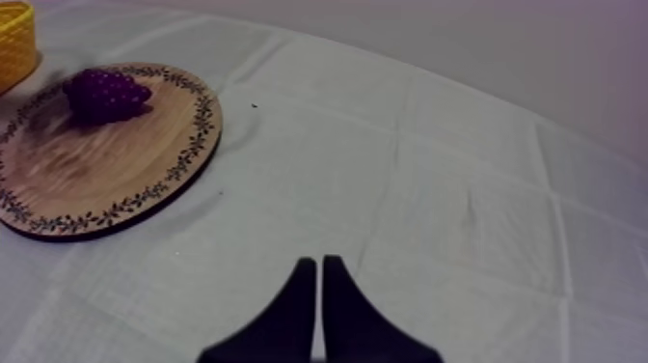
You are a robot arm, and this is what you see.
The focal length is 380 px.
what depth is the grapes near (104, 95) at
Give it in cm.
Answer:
approx. 32.6 cm
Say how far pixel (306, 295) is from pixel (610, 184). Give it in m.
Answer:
approx. 0.615 m
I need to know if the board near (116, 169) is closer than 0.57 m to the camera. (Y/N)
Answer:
Y
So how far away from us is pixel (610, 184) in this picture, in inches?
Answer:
approx. 19.5 in
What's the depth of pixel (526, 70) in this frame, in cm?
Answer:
approx. 55.2 cm
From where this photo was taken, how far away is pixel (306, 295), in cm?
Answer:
approx. 9.1 cm
